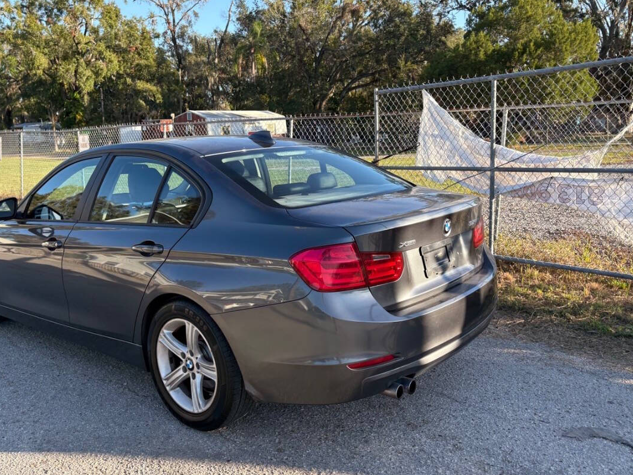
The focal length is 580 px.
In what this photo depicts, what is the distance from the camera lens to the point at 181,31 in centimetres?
5333

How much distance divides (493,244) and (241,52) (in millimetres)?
47174

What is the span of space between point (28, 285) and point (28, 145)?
1319 cm

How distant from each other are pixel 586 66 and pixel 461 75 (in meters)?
34.9

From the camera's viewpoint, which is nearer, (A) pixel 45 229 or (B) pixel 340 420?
(B) pixel 340 420

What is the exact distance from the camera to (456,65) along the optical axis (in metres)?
38.9

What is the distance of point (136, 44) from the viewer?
5060cm

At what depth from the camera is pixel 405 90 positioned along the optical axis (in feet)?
21.3

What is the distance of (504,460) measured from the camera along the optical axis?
114 inches

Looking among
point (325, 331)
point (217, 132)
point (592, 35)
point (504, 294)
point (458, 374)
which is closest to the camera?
point (325, 331)

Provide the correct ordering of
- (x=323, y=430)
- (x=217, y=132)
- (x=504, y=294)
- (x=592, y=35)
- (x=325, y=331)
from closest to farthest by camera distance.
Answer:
(x=325, y=331) → (x=323, y=430) → (x=504, y=294) → (x=217, y=132) → (x=592, y=35)

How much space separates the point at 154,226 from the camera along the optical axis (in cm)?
339

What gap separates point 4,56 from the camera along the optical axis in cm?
4686

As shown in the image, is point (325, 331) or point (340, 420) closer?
point (325, 331)

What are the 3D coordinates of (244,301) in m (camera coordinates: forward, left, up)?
(2.87, 0.36, -0.32)

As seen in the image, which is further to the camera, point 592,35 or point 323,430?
point 592,35

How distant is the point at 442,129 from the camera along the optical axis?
6.96 metres

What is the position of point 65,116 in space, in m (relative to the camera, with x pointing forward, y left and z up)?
(53.51, 23.81, 11.46)

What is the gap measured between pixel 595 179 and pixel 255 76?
46613 mm

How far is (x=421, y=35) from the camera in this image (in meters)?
42.3

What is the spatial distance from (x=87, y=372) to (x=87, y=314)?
0.57 metres

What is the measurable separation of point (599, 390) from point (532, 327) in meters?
1.17

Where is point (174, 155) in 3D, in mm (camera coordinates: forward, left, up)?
(3514, 875, 504)
